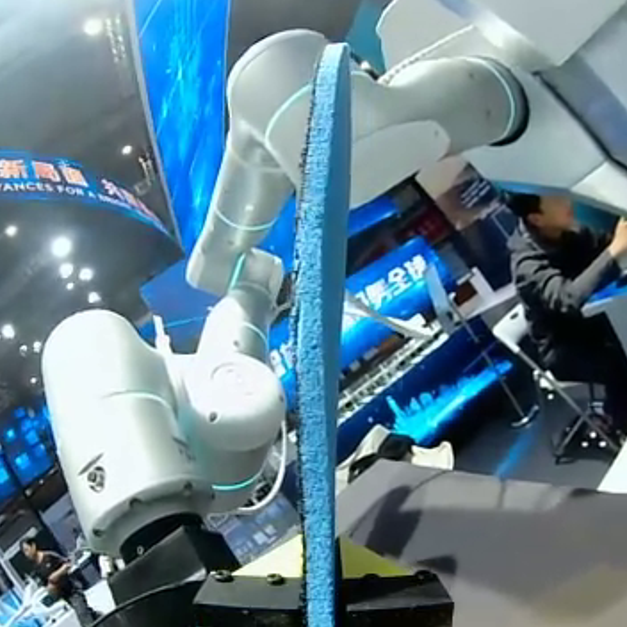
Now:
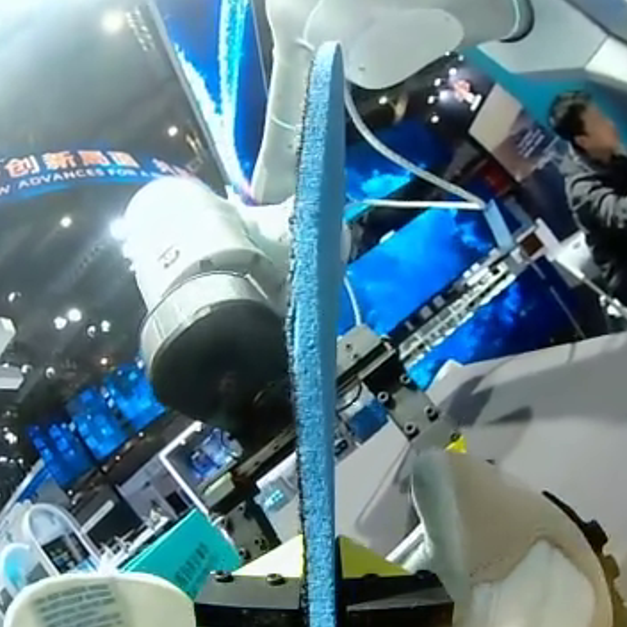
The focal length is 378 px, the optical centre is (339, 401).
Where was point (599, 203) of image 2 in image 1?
[544, 285]
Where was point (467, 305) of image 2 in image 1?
[398, 363]
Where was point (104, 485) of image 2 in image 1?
[27, 510]
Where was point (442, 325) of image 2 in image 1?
[371, 382]
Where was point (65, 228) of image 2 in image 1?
[9, 237]
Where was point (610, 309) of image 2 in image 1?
[542, 381]
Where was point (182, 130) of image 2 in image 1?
[136, 151]
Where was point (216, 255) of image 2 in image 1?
[152, 496]
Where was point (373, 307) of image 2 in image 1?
hidden
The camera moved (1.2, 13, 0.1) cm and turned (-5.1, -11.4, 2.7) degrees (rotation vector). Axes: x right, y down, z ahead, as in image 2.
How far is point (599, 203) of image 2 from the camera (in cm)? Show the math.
In image 1: (544, 285)
Lens distortion: too large to triangulate
Depth ≈ 88.1 cm
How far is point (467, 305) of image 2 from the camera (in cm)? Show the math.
In image 1: (398, 363)
Lens distortion: too large to triangulate
Depth ≈ 234.5 cm
